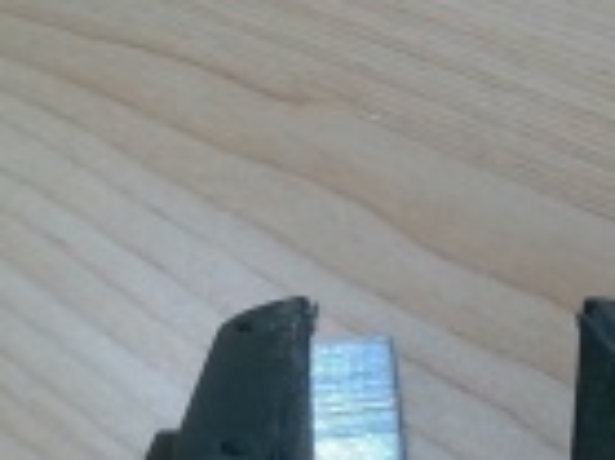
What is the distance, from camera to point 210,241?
161 millimetres

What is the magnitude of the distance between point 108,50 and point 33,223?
45 mm

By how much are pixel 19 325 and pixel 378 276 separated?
5.8 cm

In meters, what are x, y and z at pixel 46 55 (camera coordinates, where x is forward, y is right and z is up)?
(0.199, -0.051, 0.034)

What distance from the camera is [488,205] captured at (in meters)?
0.156

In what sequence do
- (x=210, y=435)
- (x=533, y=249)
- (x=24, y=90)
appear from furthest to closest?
(x=24, y=90) > (x=533, y=249) > (x=210, y=435)

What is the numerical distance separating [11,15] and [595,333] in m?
0.157

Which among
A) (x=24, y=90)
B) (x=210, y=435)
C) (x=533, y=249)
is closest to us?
(x=210, y=435)

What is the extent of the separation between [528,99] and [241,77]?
5.4 centimetres

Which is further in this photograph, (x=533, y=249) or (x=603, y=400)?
(x=533, y=249)

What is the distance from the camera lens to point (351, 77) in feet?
0.596

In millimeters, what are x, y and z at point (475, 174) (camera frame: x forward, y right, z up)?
(162, 28, 9)

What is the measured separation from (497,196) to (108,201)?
2.63 inches

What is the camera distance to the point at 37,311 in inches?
6.16

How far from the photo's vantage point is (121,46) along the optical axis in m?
0.197

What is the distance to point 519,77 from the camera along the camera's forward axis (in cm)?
17.5

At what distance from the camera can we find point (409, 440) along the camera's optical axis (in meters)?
0.131

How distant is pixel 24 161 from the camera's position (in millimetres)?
180

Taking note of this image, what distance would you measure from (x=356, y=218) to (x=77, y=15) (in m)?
0.083

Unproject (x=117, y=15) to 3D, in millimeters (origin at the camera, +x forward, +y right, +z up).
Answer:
(204, -38, 43)

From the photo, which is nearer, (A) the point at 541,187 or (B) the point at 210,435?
(B) the point at 210,435

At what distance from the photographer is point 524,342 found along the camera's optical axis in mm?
139
